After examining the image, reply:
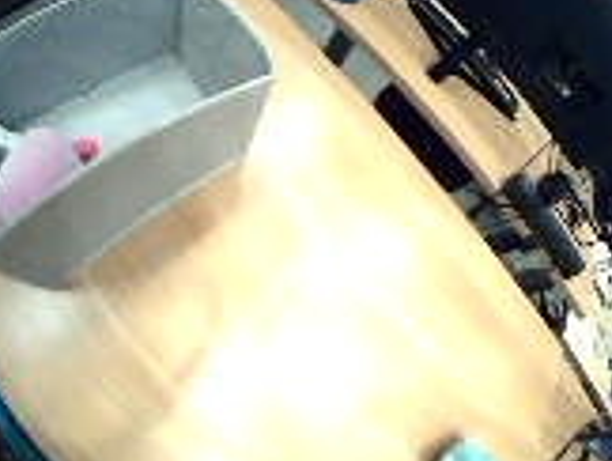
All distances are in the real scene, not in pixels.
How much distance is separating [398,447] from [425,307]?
22.2 centimetres

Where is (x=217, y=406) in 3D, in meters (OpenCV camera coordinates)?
(-0.111, 0.206, 0.308)

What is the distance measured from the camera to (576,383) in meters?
0.55

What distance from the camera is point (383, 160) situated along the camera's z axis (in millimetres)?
489

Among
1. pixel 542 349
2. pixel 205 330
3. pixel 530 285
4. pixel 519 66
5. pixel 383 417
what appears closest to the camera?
pixel 205 330

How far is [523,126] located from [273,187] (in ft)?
2.48

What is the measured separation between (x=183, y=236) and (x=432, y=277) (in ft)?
1.26

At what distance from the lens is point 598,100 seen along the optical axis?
1.130 ft

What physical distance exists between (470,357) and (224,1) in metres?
0.65

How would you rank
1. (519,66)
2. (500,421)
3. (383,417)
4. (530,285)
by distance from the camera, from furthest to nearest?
1. (530,285)
2. (519,66)
3. (500,421)
4. (383,417)

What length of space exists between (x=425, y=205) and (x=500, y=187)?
189 mm

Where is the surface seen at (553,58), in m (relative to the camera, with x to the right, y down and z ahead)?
(0.506, -0.354, 0.372)

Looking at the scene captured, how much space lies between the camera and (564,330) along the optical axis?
0.61m

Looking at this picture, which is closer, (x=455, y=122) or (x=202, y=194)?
(x=202, y=194)

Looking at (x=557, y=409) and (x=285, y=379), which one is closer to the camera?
(x=285, y=379)

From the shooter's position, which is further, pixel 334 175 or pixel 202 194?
pixel 334 175

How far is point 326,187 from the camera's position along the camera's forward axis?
435mm

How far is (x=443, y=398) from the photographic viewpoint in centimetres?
39.1

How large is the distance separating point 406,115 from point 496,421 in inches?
35.79

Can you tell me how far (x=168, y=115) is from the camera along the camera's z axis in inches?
14.63

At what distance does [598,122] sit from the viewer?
0.37 meters

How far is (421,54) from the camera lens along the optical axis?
54.4cm

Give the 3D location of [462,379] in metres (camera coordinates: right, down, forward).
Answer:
(0.252, 0.265, 0.410)
